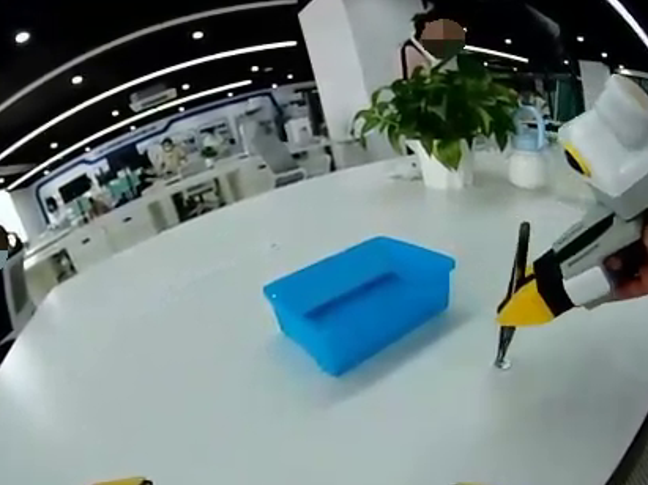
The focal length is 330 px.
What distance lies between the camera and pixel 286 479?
7.30 inches

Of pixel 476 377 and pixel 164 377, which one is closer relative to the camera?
pixel 476 377

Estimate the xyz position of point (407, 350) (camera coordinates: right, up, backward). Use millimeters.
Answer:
(79, -97, -290)

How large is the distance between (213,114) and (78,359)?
5.279 meters

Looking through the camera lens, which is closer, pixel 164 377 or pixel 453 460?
pixel 453 460

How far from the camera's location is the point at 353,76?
289.8 centimetres

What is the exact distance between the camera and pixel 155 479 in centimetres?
19.2

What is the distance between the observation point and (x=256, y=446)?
0.217m

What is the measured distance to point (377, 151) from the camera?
3.033 metres

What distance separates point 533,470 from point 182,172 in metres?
4.781

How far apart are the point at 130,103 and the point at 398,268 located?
5.542m

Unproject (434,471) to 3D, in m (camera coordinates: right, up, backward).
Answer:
(0.076, -0.144, -0.171)

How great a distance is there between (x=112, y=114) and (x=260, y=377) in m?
5.642

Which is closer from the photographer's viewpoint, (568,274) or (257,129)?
(568,274)

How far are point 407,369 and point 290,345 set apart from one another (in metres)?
0.125

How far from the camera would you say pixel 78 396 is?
1.013 ft

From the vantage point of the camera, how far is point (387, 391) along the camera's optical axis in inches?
9.78

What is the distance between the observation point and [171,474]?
196 millimetres

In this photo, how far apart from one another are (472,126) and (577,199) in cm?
29.9

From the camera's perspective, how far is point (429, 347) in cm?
28.8

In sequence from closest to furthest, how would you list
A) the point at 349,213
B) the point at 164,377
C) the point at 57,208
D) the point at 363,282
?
the point at 164,377
the point at 363,282
the point at 349,213
the point at 57,208

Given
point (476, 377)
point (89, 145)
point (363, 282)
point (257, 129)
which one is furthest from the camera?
point (89, 145)

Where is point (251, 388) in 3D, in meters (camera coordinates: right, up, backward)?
(-0.067, -0.133, -0.281)
